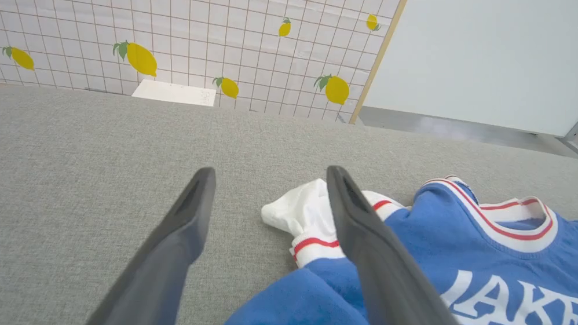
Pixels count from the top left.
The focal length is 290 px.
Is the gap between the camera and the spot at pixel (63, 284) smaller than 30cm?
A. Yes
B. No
A
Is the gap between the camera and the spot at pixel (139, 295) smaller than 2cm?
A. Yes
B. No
B
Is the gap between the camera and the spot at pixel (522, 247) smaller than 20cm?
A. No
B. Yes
A
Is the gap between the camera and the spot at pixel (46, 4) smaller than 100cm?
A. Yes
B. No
A
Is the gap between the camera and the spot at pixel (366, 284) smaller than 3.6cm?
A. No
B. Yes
A
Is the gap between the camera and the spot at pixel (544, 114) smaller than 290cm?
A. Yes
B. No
A
